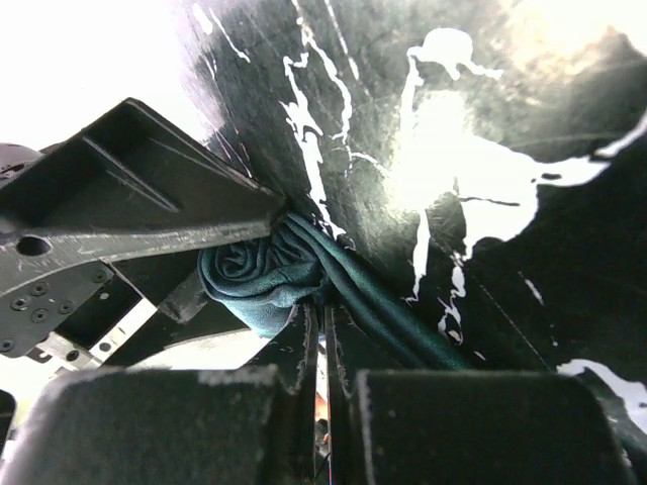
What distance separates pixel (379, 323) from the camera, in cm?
11.0
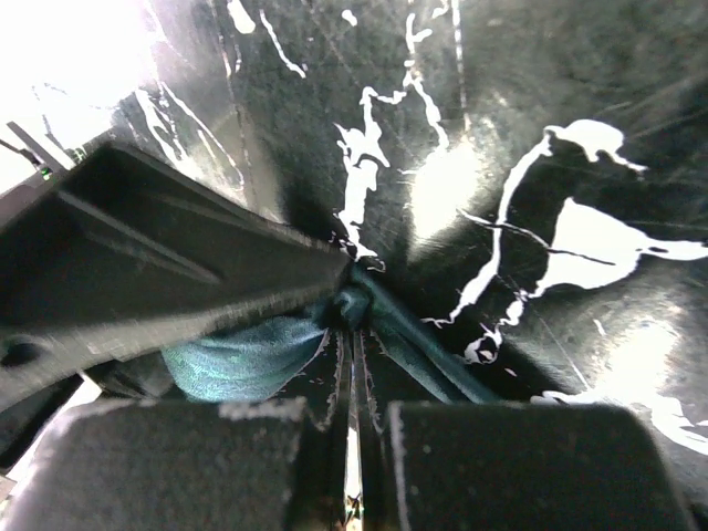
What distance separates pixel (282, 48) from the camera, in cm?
8.5
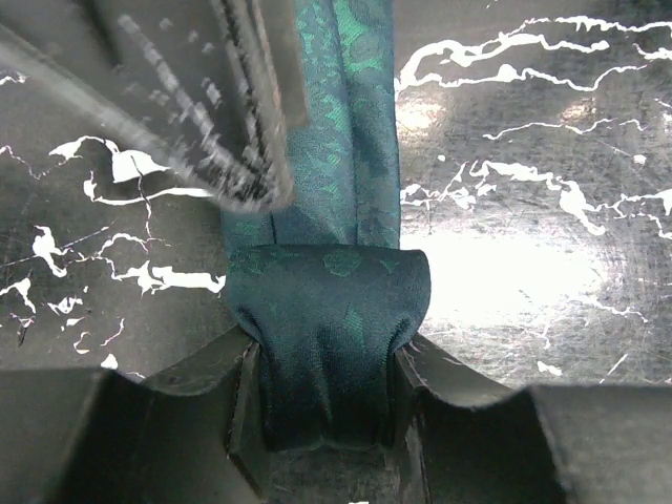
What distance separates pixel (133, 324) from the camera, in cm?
16.0
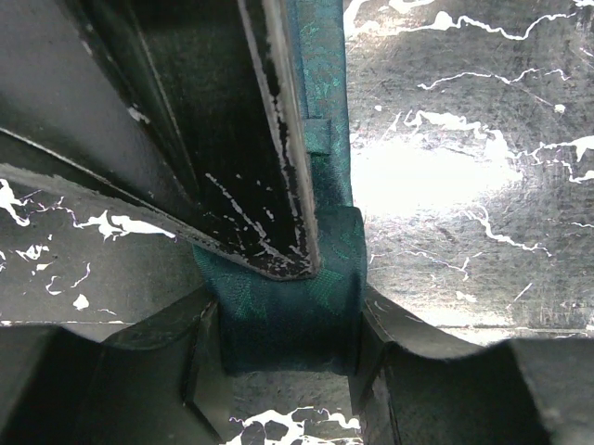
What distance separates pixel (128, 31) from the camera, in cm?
4.9
